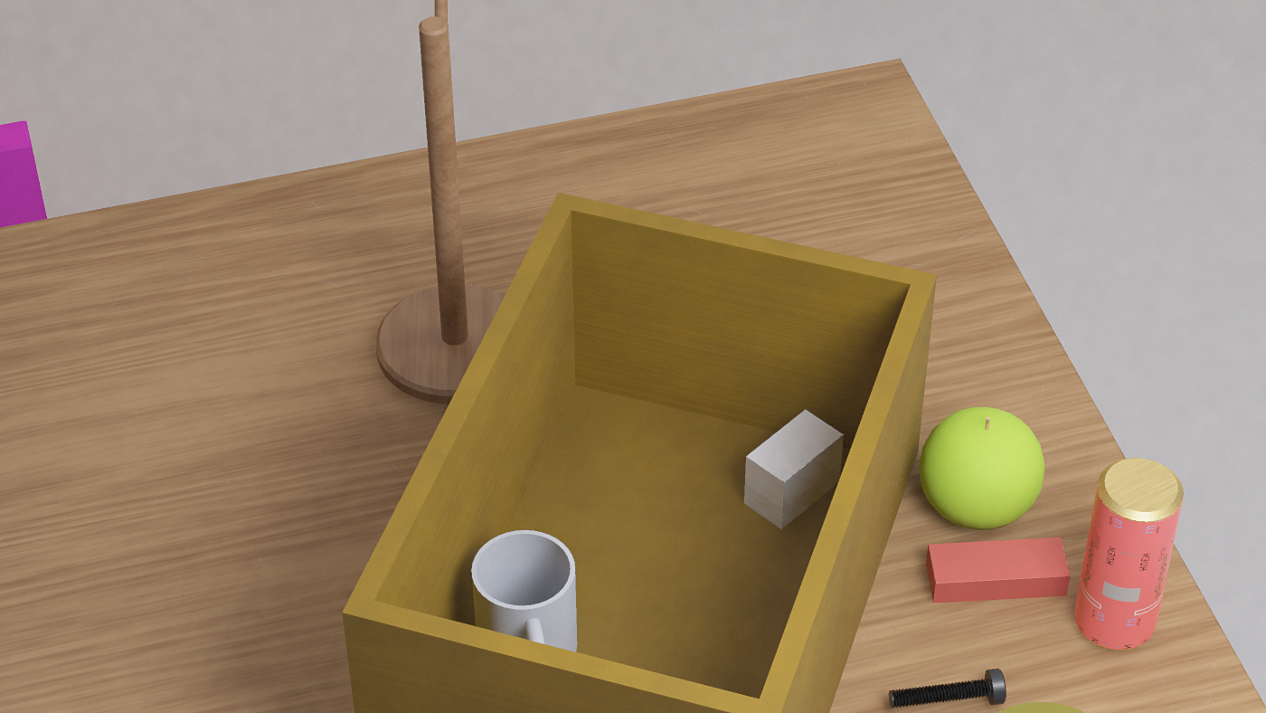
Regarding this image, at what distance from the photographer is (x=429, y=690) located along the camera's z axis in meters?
1.589

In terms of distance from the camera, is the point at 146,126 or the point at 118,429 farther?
the point at 146,126

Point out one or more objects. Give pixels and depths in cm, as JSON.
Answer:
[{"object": "block", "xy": [793, 469], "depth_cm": 180.0}, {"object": "bolt", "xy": [953, 691], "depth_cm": 171.5}]

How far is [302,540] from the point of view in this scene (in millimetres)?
1825

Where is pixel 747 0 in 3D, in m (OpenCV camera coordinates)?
(0.148, -0.459, 3.497)

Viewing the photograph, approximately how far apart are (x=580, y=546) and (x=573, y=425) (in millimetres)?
111

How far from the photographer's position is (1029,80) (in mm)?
3382

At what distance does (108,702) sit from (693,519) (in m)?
0.405

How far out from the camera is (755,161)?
209.5 centimetres

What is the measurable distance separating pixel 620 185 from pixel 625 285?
0.253 m

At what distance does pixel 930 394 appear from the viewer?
191.9cm

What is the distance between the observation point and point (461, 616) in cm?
176.4

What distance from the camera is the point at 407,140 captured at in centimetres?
330.5

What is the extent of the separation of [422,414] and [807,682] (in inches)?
16.96

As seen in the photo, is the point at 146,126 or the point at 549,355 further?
the point at 146,126

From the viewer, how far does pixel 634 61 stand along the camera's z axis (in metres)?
3.410

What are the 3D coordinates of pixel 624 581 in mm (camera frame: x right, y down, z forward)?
(-6, 149, 1795)

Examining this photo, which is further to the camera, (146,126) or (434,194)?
(146,126)
